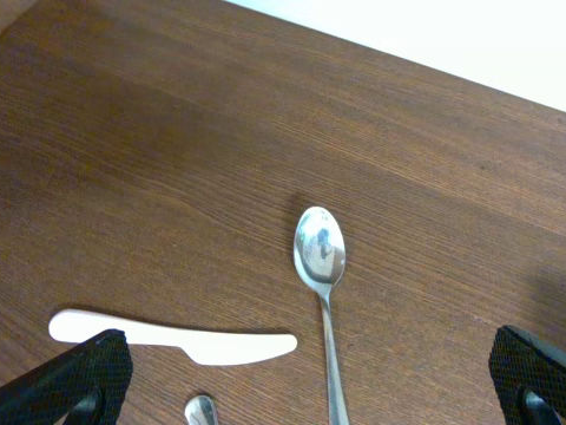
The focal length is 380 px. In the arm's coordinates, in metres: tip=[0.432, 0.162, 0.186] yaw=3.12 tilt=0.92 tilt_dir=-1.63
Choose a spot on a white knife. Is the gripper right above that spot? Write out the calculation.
White knife: at (216, 348)
Spot straight below the gripper: (296, 385)
Error right in the image ≈ -0.059 m
Error up in the image ≈ 0.024 m
Image right, in the arm's axes = (cos(yaw), sin(yaw)) = (cos(3.12), sin(3.12)) = (-1.000, 0.022)
Image up, in the arm's axes = (-sin(yaw), cos(yaw)) = (-0.022, -1.000)
Move = error right × image right + error up × image up = -0.059 × (-1.000, 0.022) + 0.024 × (-0.022, -1.000) = (0.058, -0.025) m
New position = tip + move = (0.432, 0.162) + (0.058, -0.025) = (0.490, 0.137) m
Distance to move = √(0.058² + (-0.025)²) = 0.063 m
Lined up (within 0.02 m)? 0.063 ≥ 0.02, so no
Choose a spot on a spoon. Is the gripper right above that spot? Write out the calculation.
Spoon: at (318, 240)
Spot straight below the gripper: (296, 385)
Error right in the image ≈ 0.014 m
Error up in the image ≈ 0.101 m
Image right, in the arm's axes = (cos(yaw), sin(yaw)) = (cos(3.12), sin(3.12)) = (-1.000, 0.022)
Image up, in the arm's axes = (-sin(yaw), cos(yaw)) = (-0.022, -1.000)
Move = error right × image right + error up × image up = 0.014 × (-1.000, 0.022) + 0.101 × (-0.022, -1.000) = (-0.016, -0.101) m
New position = tip + move = (0.432, 0.162) + (-0.016, -0.101) = (0.416, 0.061) m
Distance to move = √((-0.016)² + (-0.101)²) = 0.102 m
Lined up (within 0.02 m)? 0.102 ≥ 0.02, so no
